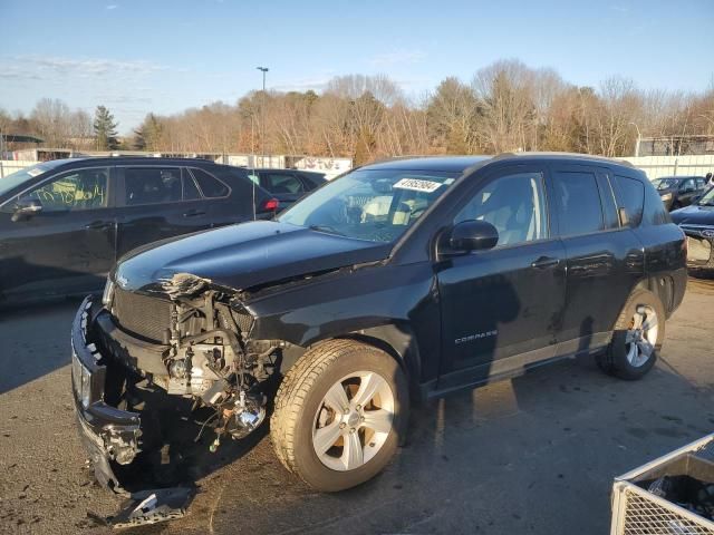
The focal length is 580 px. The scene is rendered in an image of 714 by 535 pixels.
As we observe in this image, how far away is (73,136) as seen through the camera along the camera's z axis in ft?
237

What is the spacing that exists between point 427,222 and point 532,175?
1.12 metres

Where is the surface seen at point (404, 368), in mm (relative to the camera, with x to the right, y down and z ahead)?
(281, 599, 3449)

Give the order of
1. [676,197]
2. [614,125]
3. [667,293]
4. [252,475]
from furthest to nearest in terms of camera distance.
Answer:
[614,125]
[676,197]
[667,293]
[252,475]

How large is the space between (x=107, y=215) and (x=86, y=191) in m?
0.38

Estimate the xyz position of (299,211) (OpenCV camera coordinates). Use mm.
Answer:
(-458, -449, 4629)

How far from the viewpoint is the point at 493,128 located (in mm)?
58219

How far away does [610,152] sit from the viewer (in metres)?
55.6

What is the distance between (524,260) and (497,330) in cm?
53

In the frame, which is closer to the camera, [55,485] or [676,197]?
[55,485]

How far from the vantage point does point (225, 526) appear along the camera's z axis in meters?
2.91

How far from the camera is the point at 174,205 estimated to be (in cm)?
745

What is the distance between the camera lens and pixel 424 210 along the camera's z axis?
12.2 ft

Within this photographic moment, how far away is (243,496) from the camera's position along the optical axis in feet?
10.4

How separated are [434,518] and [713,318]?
19.8 ft

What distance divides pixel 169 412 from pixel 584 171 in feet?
11.7

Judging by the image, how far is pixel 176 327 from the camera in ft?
10.2

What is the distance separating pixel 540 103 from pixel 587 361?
5979 cm

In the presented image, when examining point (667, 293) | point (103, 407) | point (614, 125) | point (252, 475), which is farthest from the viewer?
point (614, 125)

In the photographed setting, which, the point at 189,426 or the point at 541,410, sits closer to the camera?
the point at 189,426

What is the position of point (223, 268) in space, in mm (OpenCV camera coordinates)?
(-704, 3, 3068)

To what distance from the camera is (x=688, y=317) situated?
7.40m

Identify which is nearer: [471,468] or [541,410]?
[471,468]
